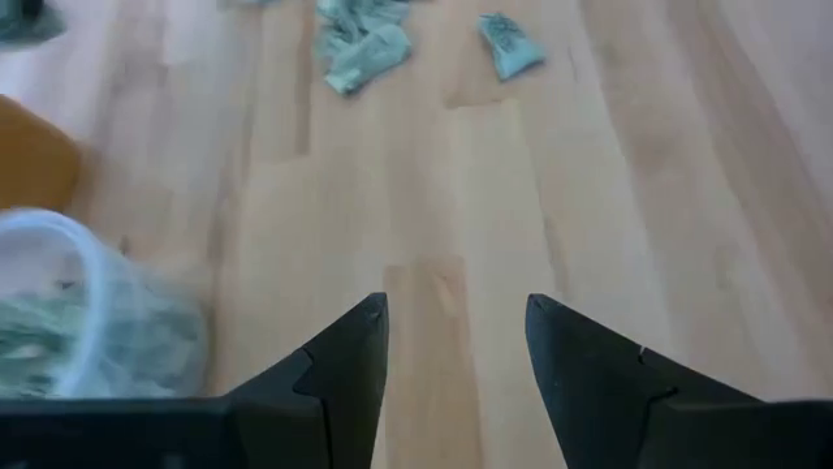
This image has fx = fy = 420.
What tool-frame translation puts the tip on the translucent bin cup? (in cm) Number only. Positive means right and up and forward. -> -12.6, -3.3, 4.9
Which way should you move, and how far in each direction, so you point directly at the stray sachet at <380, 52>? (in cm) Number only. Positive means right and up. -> -3.7, 7.5
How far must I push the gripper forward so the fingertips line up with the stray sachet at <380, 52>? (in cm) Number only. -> 20.1
